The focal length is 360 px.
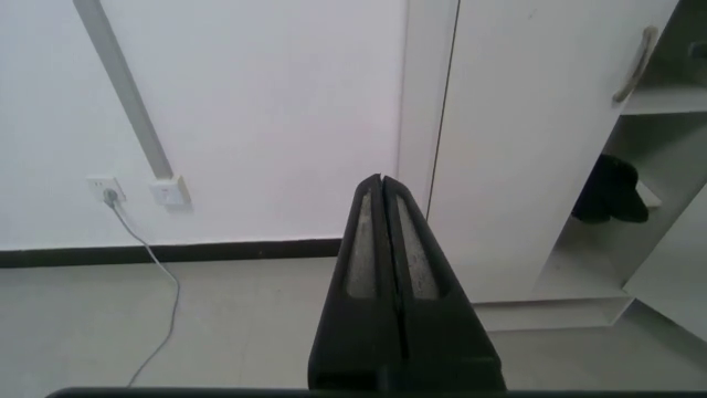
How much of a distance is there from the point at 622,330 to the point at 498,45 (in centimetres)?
74.2

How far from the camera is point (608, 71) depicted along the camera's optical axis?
16.12 inches

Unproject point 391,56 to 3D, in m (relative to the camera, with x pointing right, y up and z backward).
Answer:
(0.074, 0.253, -0.622)

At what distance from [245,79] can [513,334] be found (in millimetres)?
747

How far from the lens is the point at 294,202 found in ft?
2.65

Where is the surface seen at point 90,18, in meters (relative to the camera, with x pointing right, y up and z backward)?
(-0.397, 0.286, -0.553)

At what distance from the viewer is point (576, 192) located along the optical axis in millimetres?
520

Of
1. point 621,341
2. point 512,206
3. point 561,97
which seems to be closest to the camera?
point 561,97

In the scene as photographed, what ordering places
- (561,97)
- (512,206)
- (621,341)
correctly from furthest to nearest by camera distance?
(621,341)
(512,206)
(561,97)

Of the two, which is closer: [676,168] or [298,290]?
[676,168]

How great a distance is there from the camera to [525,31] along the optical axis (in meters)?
0.38

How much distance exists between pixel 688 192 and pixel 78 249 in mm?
1202

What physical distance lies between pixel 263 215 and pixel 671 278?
78.1 cm

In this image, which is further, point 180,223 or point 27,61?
point 180,223

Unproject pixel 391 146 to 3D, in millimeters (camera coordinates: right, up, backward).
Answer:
(85, 114, -719)

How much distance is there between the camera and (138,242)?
84.8cm

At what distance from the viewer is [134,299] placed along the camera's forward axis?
2.693 feet

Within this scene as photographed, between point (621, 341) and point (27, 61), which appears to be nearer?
point (27, 61)

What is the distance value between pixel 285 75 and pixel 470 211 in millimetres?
387

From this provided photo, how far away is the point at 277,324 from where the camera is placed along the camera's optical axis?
77.9cm

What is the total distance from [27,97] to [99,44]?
0.19 m

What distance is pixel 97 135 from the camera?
68.3 centimetres

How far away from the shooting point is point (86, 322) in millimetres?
782
